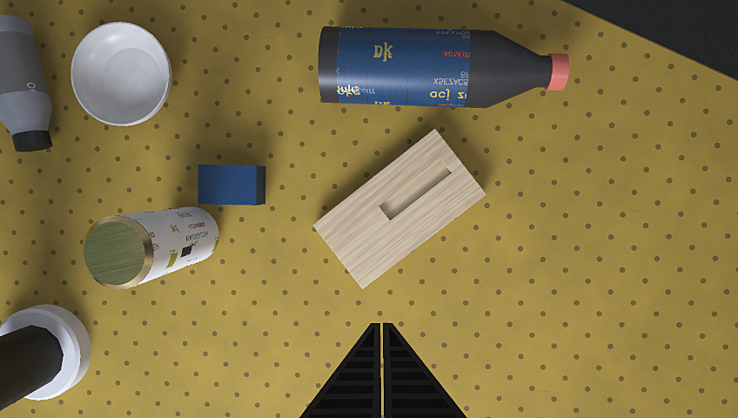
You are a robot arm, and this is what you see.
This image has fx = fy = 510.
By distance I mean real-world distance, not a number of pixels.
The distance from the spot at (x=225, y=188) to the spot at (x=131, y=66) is 6.1 in.
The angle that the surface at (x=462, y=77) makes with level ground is 24°.
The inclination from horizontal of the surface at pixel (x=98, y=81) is 27°.
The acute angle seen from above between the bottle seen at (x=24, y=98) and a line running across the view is 77°.
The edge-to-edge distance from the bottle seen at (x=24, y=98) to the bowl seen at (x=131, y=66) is 1.2 in.
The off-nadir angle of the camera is 5°.
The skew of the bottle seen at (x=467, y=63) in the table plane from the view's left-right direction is 3°.
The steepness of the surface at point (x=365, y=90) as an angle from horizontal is 49°.
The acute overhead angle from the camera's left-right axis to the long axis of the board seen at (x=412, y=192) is 38°.
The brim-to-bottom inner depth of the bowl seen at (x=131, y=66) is 0.8 in.
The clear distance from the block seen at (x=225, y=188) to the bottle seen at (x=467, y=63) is 3.2 in.
